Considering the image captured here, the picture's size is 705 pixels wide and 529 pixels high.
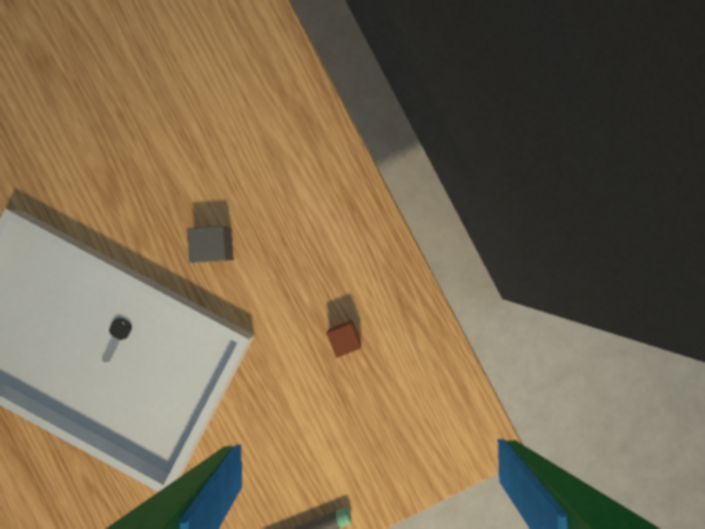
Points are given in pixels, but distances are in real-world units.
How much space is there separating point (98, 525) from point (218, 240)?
0.992 feet

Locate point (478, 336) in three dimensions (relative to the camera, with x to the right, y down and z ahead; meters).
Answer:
(0.308, 0.177, 0.968)

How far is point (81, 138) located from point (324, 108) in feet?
0.76

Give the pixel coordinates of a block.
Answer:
(343, 339)

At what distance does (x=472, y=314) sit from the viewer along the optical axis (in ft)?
3.17

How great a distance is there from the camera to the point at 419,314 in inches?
14.47

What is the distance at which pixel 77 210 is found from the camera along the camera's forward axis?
37.6 cm

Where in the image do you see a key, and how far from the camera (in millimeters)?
(117, 336), 371 millimeters

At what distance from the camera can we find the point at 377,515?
37.3 centimetres

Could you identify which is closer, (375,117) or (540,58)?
(540,58)

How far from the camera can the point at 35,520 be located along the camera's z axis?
0.38 m

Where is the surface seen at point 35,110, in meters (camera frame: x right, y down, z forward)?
(-0.301, -0.146, 0.376)

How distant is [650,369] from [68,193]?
46.90 inches

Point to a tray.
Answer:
[73,338]

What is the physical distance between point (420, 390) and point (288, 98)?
298mm

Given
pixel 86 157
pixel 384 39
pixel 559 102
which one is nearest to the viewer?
pixel 86 157

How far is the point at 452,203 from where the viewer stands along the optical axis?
0.96 meters

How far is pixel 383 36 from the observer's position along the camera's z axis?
2.699 feet

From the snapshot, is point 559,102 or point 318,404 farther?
point 559,102

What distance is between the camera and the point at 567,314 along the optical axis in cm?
64.0
